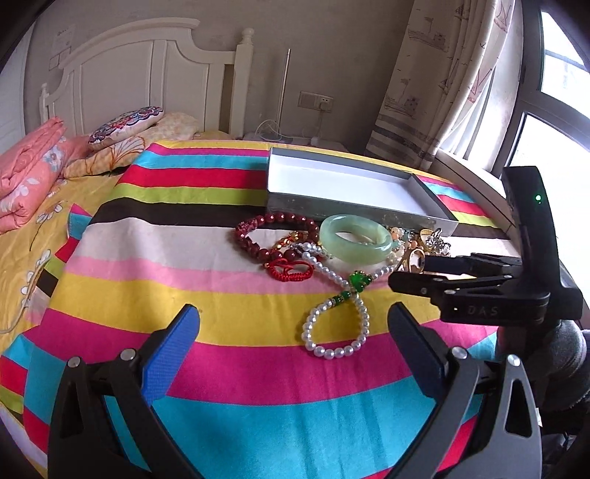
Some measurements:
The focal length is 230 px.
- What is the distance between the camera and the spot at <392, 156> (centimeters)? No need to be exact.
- 86 cm
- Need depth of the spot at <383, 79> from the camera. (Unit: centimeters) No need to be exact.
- 91 cm
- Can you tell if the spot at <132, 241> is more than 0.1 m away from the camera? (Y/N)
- Y
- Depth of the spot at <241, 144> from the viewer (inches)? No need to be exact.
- 18 in
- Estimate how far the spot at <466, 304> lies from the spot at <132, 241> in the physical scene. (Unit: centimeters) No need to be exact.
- 29 cm
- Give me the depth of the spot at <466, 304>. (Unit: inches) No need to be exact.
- 4 in
